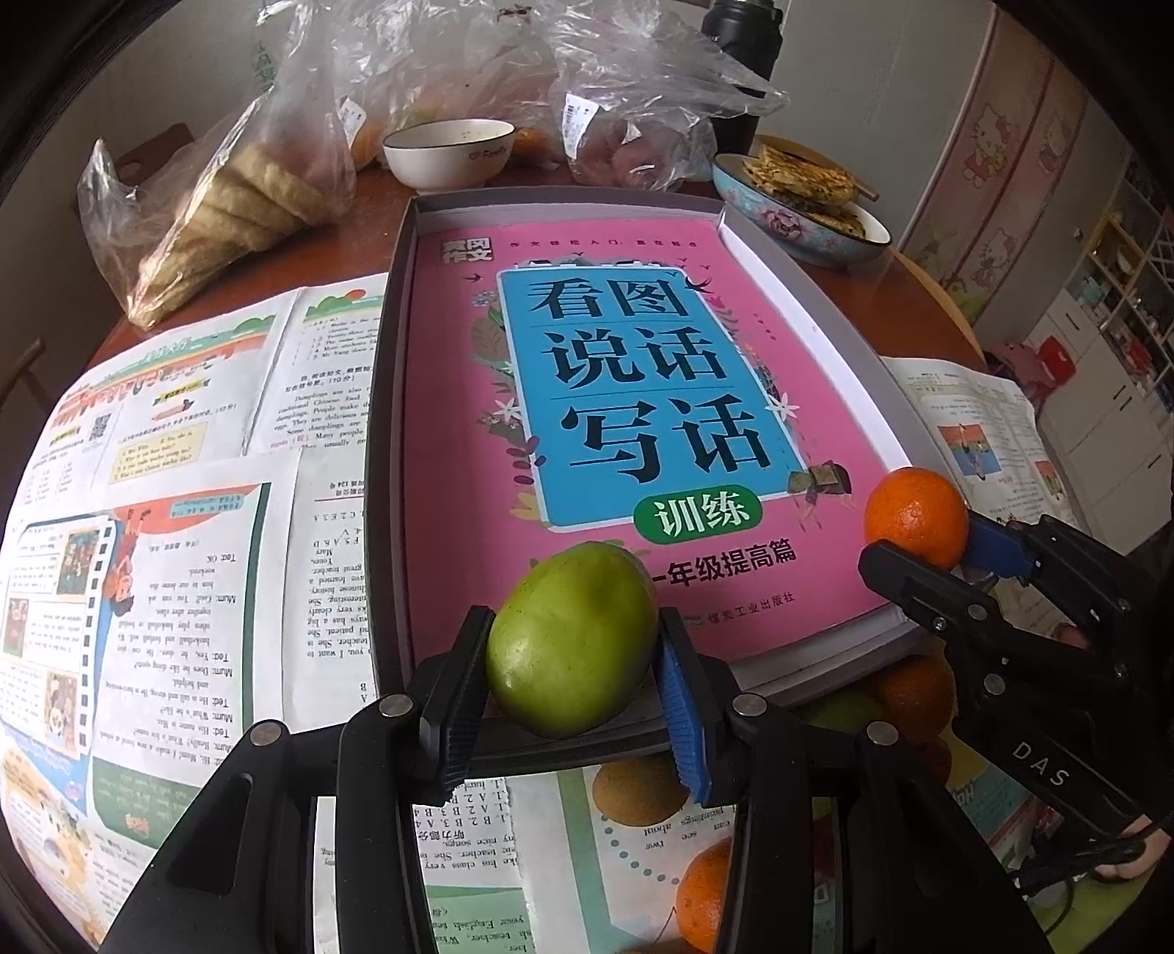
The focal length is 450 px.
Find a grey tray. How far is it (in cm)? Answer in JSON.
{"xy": [385, 441], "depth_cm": 14.1}
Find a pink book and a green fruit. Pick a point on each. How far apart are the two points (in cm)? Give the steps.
Pink book: pixel (631, 412), depth ≈ 18.2 cm
Green fruit: pixel (570, 650), depth ≈ 9.3 cm
Gap in the image plane ≈ 7.2 cm
Depth gap = 18.2 - 9.3 = 8.9 cm
Total distance = √(gap in the image plane² + depth gap²) = √(7.2² + 8.9²) = 11.4 cm
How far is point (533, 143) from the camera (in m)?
0.335
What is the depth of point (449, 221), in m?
0.244
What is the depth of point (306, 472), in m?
0.163
